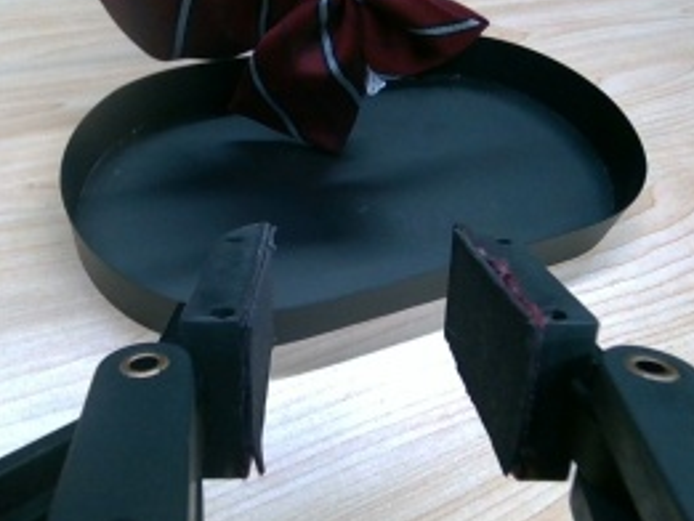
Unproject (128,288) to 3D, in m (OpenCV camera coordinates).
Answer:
(-0.082, 0.010, 0.212)

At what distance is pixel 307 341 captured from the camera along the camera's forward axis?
0.241m

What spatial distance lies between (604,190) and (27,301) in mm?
300

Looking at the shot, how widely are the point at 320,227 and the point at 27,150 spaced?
0.495ft

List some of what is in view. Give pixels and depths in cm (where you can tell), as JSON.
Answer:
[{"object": "black tray", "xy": [142, 192], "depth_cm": 26.9}, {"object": "soft striped bow tie", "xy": [307, 22]}]

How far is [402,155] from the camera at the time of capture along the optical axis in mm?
319

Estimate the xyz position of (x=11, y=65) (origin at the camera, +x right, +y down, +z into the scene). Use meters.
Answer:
(-0.191, -0.111, 0.311)

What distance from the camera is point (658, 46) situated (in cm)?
45.6

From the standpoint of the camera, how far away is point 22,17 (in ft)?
1.108

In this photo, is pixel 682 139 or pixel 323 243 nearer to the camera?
pixel 323 243

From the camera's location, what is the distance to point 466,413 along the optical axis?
23.6 centimetres

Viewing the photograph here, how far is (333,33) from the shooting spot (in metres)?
0.244

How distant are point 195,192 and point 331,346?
102 millimetres

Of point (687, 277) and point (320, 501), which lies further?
point (687, 277)

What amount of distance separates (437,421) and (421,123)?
179 millimetres

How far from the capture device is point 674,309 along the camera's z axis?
0.952ft

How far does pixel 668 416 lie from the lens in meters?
0.063

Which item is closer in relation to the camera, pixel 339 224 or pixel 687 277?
pixel 339 224
